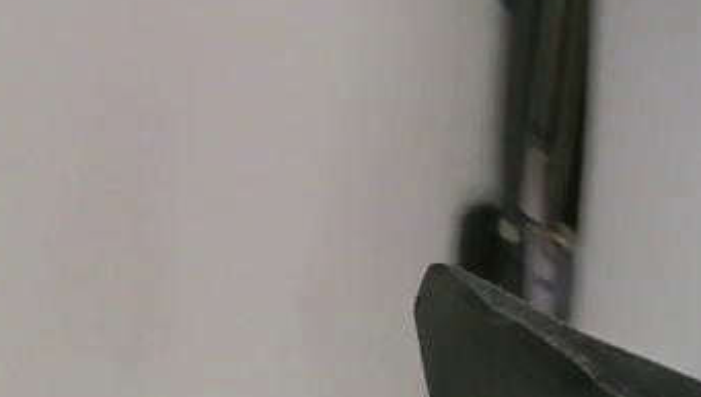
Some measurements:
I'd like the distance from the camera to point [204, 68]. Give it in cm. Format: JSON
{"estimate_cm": 29.8}
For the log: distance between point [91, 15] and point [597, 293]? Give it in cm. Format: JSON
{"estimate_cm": 20.8}
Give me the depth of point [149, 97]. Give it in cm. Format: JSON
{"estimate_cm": 29.1}
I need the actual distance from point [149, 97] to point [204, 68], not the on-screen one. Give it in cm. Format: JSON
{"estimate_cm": 2.2}
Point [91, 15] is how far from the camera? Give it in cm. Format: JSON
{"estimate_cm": 28.4}
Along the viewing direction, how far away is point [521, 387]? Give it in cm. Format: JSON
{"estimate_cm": 11.5}
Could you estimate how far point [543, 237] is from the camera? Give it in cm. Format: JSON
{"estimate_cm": 30.9}
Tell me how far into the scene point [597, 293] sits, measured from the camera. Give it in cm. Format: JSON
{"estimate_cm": 34.9}
